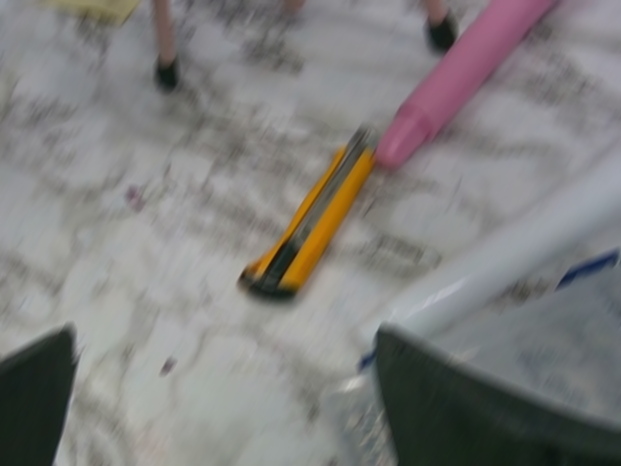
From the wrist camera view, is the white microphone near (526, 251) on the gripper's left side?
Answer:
No
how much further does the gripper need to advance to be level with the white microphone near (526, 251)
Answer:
11.2cm
